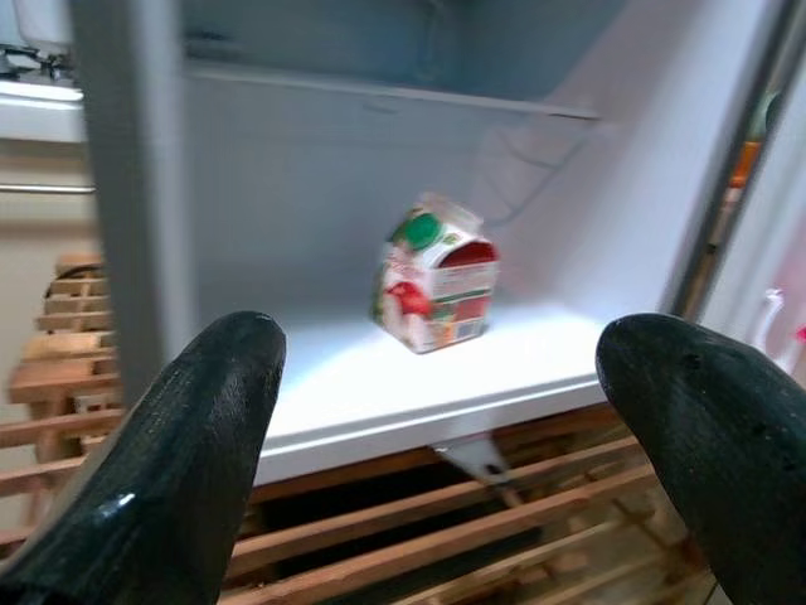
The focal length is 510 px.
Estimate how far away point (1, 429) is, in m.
0.333
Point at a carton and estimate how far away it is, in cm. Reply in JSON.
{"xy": [435, 280], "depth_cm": 37.1}
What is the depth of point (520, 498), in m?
0.339
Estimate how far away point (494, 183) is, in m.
0.528
